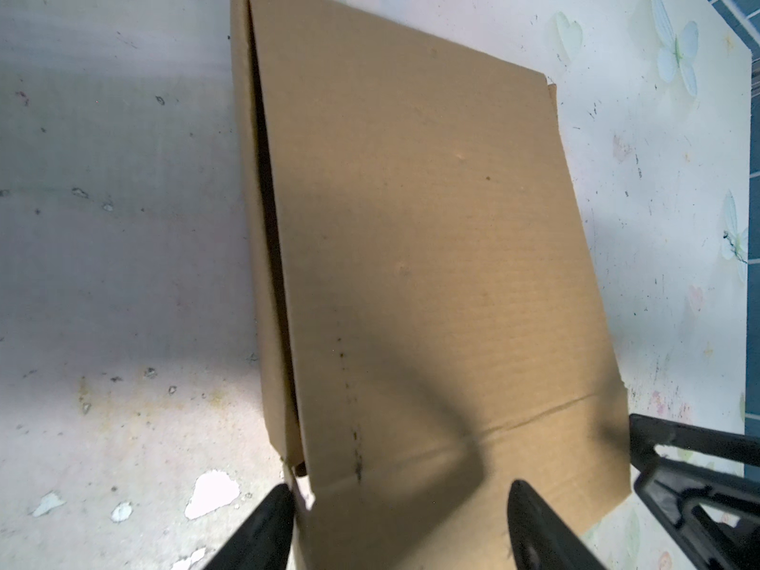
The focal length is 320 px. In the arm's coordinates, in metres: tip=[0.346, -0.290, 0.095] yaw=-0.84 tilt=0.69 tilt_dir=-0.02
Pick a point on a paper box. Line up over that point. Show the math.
Paper box: pixel (424, 248)
Going straight down, the gripper lands at: (396, 497)
Error right in the picture ~ 0.015 m
Error up in the picture ~ 0.070 m
Picture right, in the arm's axes = (cos(yaw), sin(yaw)) = (cos(-0.84), sin(-0.84)) = (0.667, -0.745)
Picture up, in the arm's axes = (-sin(yaw), cos(yaw)) = (0.745, 0.667)
Move = error right * picture right + error up * picture up = 0.015 * (0.667, -0.745) + 0.070 * (0.745, 0.667) = (0.062, 0.036) m
Goal = tip + move = (0.346, -0.290) + (0.062, 0.036) = (0.408, -0.254) m
Distance to move = sqrt(0.062**2 + 0.036**2) = 0.072 m
Already lined up (within 0.02 m)? 0.072 >= 0.02, so no
